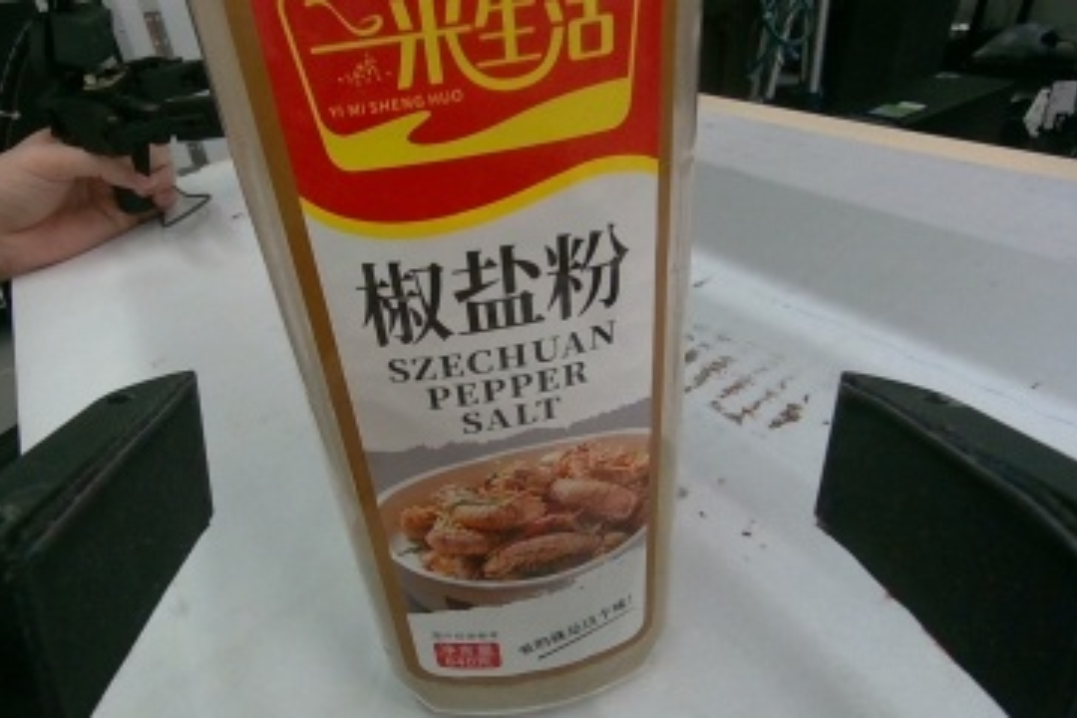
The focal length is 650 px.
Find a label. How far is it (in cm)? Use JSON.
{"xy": [471, 118], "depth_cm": 8.5}
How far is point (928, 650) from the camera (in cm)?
15.4
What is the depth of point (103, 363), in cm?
31.2
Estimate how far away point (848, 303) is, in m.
0.273
